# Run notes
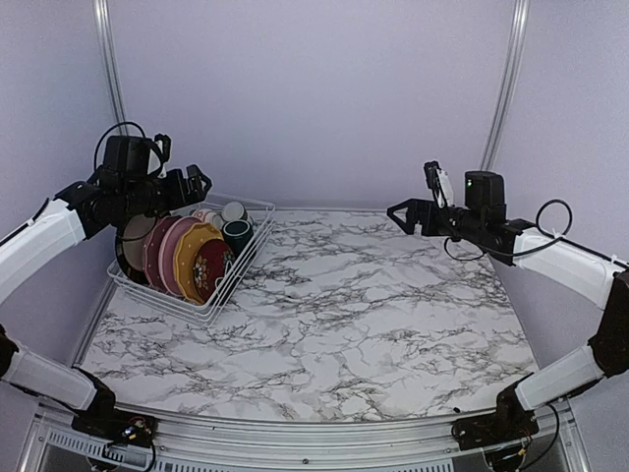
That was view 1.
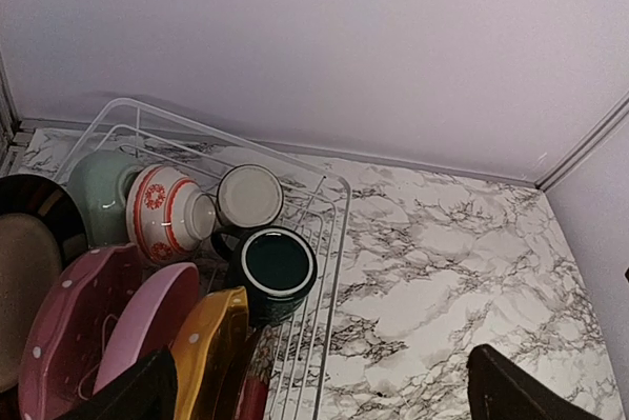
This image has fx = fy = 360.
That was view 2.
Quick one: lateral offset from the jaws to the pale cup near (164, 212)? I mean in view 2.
0.151 meters to the left, approximately.

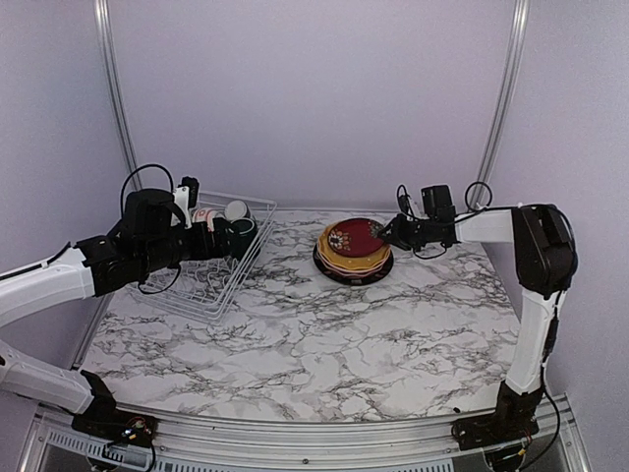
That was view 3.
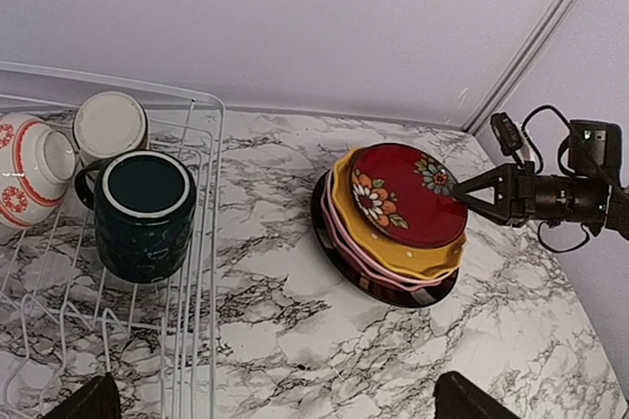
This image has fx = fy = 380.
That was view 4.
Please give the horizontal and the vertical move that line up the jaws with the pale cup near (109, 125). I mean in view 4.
Approximately 0.143 meters to the left and 0.022 meters up.

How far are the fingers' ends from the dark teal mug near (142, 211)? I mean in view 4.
Close to 0.206 meters.

